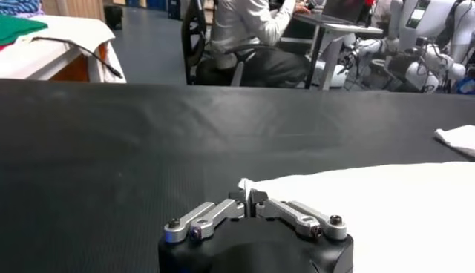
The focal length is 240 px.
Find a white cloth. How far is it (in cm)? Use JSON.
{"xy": [404, 205], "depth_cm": 24.4}
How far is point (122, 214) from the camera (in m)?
0.210
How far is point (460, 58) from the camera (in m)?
1.468
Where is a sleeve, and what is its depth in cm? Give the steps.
Pixel: (268, 26)
Opposite edges: (244, 22), (288, 22)
Span in pixels = 288 − 244 = 44 px
Real span ≈ 23.8 cm
Distance from the camera = focal length × real span / span in pixels = 240 × 23.8 / 44 = 129.8 cm
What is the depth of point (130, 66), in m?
2.702
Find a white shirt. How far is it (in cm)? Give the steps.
Pixel: (246, 24)
Opposite edges: (211, 34), (282, 34)
Span in pixels = 282 − 211 = 71 px
Real span ≈ 41.8 cm
Distance from the camera = focal length × real span / span in pixels = 240 × 41.8 / 71 = 141.3 cm
